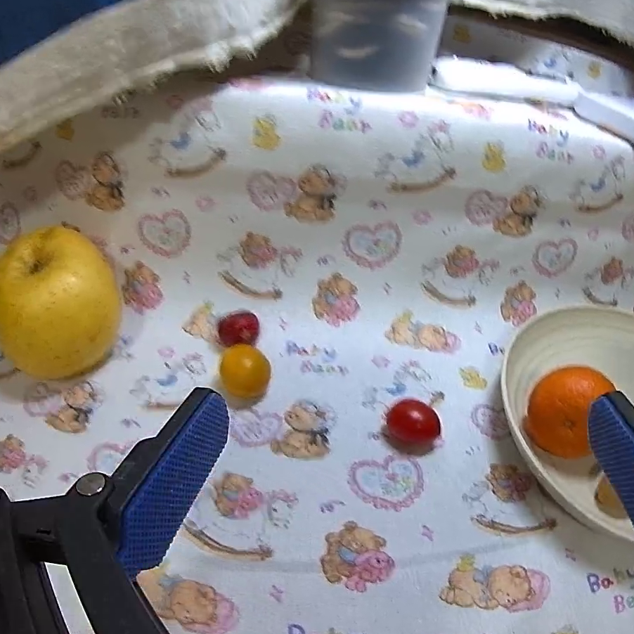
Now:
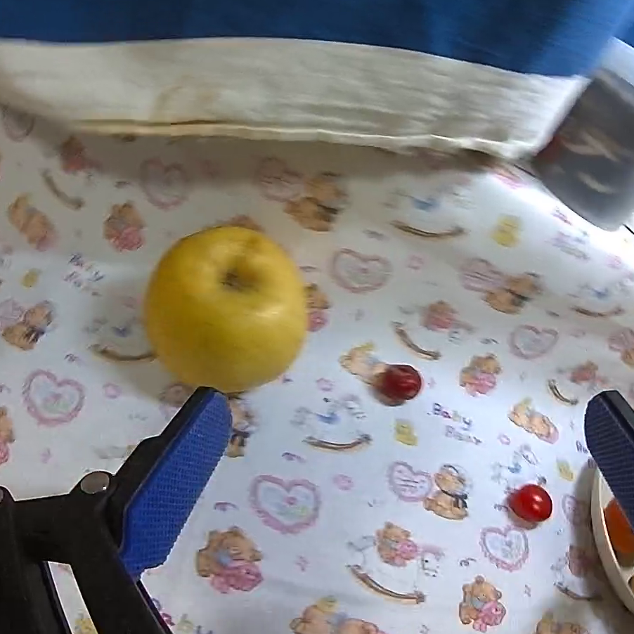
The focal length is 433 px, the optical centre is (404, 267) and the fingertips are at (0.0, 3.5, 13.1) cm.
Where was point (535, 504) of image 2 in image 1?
[416, 422]
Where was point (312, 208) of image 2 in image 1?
[103, 191]
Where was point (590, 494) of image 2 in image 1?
[503, 396]
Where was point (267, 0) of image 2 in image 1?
out of view
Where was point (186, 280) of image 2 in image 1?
[0, 281]
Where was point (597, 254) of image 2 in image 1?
[378, 117]
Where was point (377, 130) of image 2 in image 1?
[85, 92]
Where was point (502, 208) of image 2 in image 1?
[250, 113]
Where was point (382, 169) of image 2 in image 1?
[136, 129]
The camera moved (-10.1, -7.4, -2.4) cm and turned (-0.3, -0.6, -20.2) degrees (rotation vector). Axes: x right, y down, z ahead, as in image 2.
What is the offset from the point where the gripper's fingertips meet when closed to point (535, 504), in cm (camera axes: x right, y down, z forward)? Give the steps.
Match in image 1: (416, 422)
Lens distortion: too large to triangulate
Estimated depth ≈ 22.7 cm
Right of the camera ≈ 8.0 cm
Down from the camera ≈ 14.5 cm
Offset = (right, down, depth) - fingertips = (8.0, 14.5, 22.7) - (0.0, 3.5, 13.1) = (8.0, 11.0, 9.6) cm
If I closed now, would that point be between the fingertips? no
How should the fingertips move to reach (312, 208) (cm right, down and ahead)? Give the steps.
Match in image 1: (103, 191)
Lens distortion: too large to triangulate
Estimated depth ≈ 23.8 cm
Right of the camera ≈ -5.2 cm
Down from the camera ≈ -3.3 cm
Offset = (right, down, depth) - fingertips = (-5.2, -3.3, 23.8) - (0.0, 3.5, 13.1) = (-5.2, -6.8, 10.7) cm
If I closed now, would that point be between the fingertips? no
